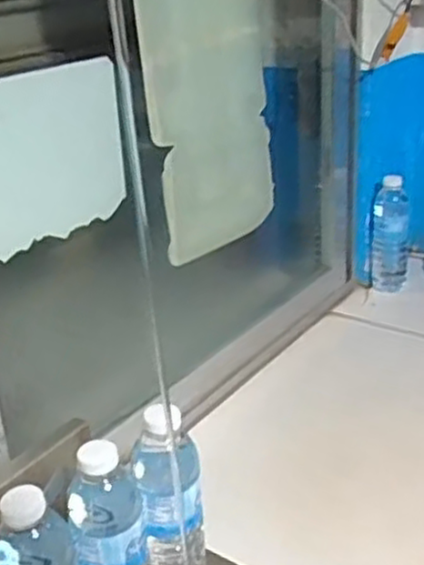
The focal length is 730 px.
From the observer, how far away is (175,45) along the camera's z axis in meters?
0.853

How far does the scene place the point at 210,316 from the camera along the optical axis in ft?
3.879

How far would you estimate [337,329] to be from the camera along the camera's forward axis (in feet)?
3.840

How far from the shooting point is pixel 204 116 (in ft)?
3.057

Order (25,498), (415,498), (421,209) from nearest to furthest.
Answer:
(25,498)
(415,498)
(421,209)

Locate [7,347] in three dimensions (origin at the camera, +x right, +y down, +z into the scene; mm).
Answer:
(-236, 74, 836)

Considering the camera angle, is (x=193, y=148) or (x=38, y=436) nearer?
(x=38, y=436)

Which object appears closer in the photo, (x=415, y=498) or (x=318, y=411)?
(x=415, y=498)

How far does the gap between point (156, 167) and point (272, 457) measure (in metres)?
0.378

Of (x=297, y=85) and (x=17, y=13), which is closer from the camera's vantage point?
(x=17, y=13)

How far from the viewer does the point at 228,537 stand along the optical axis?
751mm

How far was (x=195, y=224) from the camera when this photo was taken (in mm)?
927

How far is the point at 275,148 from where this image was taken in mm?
1412

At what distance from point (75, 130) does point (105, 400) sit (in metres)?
0.334

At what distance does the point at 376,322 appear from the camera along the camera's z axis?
3.955 ft

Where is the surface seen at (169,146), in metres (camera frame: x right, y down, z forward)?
(-0.050, -0.159, 0.845)

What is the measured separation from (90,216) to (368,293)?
0.653m

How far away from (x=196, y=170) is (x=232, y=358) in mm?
300

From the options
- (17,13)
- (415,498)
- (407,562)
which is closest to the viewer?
(407,562)

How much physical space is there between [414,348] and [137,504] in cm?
64.9

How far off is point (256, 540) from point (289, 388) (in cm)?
32.1

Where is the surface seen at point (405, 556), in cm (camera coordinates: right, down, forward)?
(20.3, 28.8, 78.0)

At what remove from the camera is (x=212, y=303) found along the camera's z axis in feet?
3.957
